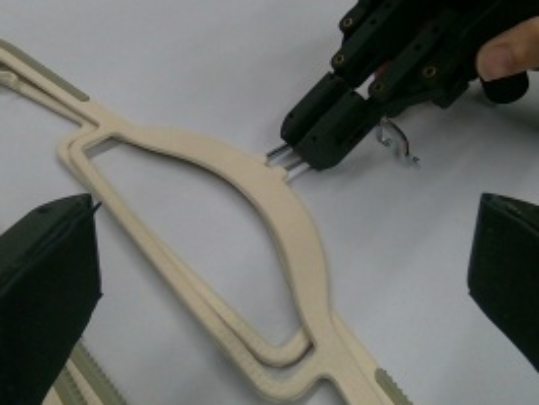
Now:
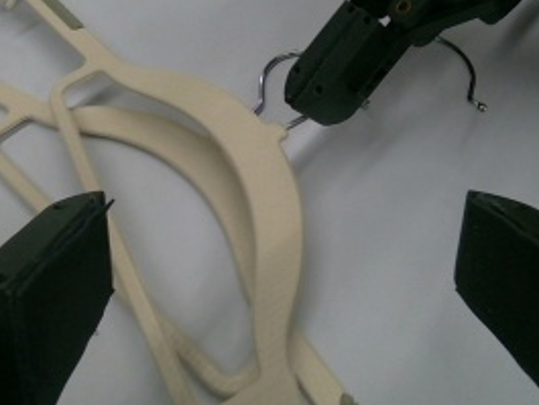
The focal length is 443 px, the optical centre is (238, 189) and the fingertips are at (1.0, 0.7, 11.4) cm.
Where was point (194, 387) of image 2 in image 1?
[254, 360]
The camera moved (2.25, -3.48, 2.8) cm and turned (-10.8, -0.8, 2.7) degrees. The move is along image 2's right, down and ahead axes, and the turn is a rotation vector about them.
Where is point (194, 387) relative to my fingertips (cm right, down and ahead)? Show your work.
In image 1: (254, 360)
Lens distortion: small
With the camera's turn undone = (254, 360) rotated by (10.8, 0.8, -2.7) degrees = (265, 269)
Shift in y = 269 - 387 = -118 px
Pixels from centre = 269 - 189 = 80 px
Depth = (focal length * move down - pixels from centre * move ahead) / shift = (443 * (-3.48) - 80 * 2.8) / (-118) = (-1541.64 - 224) / (-118) = -1765.64 / (-118) = 15.0 cm
Right of the camera = (x - centre x) * depth / focal length = (194 - 238) * 15.0 / 443 = -1.5 cm
Down from the camera = (y - centre y) * depth / focal length = (387 - 189) * 15.0 / 443 = 6.7 cm
From the fingertips = (right, down, depth) - fingertips = (-1.5, 6.7, 15.0) - (1.0, 0.7, 11.4) = (-2.5, 6.0, 3.6) cm
Would the fingertips close on that exact spot? no
